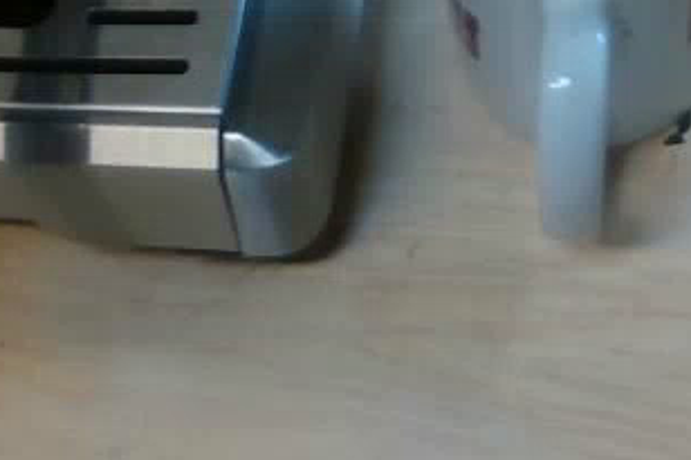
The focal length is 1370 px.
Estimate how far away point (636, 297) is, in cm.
39.6
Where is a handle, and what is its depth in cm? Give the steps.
Pixel: (575, 12)
Opposite edges: (540, 111), (609, 115)
Size in pixels = √((609 − 540)² + (115 − 111)²) = 69 px
Real size ≈ 1.7 cm
Distance = focal length × real size ÷ size in pixels = 1370 × 1.7 ÷ 69 = 33.8 cm
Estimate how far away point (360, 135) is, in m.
0.432
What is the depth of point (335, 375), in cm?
40.8
